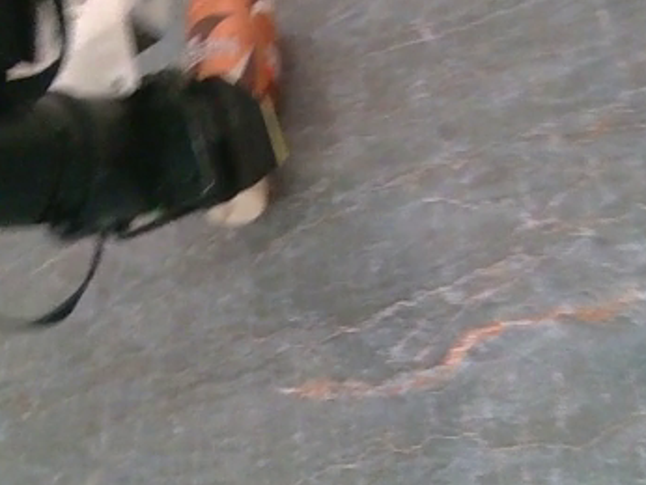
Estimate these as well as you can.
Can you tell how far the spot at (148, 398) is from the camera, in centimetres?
42 centimetres
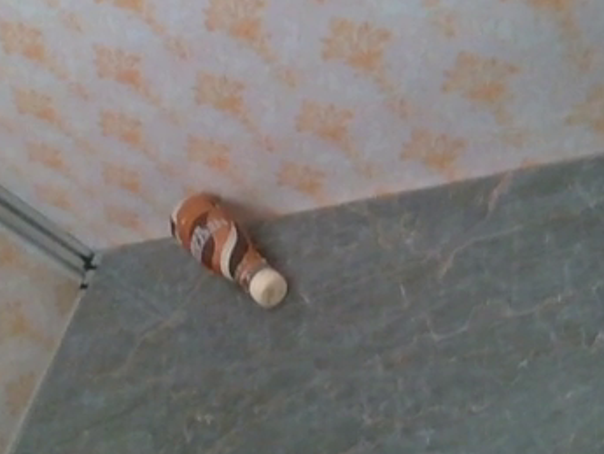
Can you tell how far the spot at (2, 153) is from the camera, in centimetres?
79 centimetres
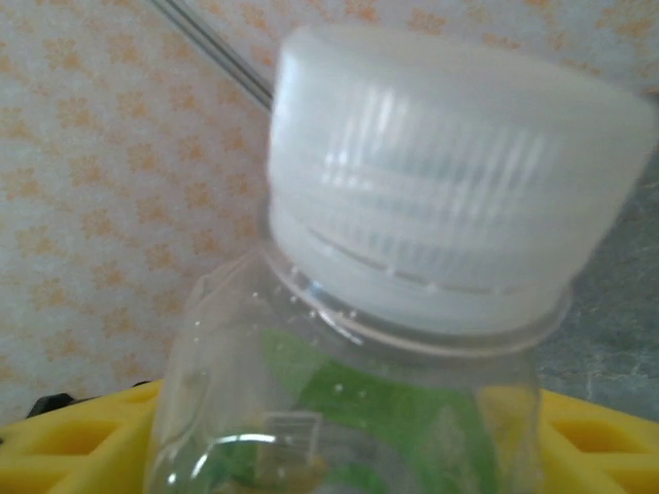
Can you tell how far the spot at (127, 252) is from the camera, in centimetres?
74 centimetres
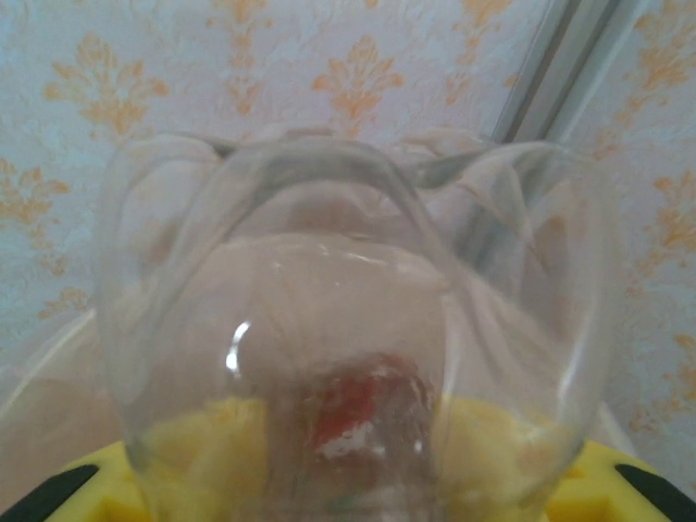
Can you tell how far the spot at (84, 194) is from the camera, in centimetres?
27 centimetres
